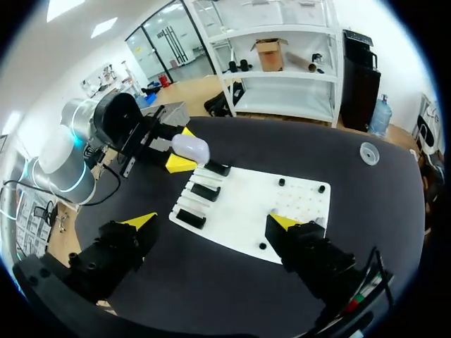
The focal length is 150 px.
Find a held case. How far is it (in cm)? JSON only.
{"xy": [191, 148], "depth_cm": 18.1}
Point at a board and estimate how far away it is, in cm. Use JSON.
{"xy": [243, 204], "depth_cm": 26.4}
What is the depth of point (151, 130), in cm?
21.6
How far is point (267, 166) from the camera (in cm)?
30.4
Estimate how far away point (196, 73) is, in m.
3.348
